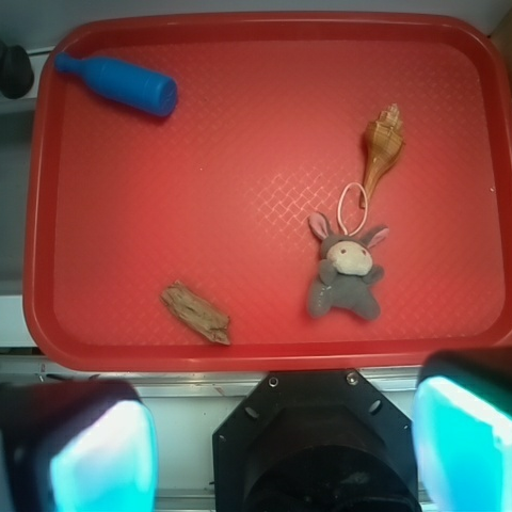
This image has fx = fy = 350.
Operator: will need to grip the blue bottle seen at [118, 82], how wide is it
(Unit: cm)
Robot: 3.3 centimetres.
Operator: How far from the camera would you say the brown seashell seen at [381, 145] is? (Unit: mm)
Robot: 272 millimetres.
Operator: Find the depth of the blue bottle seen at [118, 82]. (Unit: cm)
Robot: 27.3 centimetres.
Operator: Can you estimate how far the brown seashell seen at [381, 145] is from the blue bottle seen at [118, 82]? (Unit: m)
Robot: 0.215 metres.
